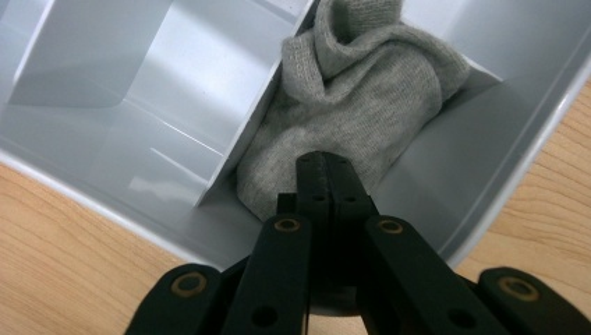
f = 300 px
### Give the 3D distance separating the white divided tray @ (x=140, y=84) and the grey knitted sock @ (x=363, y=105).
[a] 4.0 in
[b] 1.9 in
a

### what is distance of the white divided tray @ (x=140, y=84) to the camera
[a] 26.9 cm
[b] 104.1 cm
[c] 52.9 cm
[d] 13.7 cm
d

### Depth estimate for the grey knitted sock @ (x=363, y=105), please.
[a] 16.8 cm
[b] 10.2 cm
b

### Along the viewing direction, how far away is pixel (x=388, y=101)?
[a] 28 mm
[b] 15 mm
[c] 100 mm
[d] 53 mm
c

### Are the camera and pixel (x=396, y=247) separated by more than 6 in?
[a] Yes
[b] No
b

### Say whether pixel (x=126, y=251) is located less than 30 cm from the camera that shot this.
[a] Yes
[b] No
a

